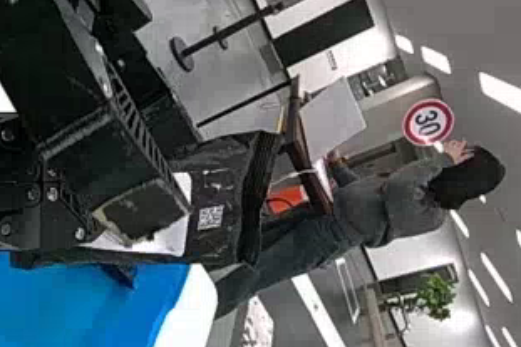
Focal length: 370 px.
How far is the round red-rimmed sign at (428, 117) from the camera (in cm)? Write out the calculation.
Physical span ≈ 44.8 cm
Edge pixels: (428, 99), (428, 145)
Apparent span = 145 − 99 = 46 px
Distance from the camera = focal length × physical span / apparent span = 370 × 44.8 / 46 = 360.3 cm
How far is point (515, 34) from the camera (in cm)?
328.7
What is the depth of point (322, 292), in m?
4.809
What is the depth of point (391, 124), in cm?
598.4
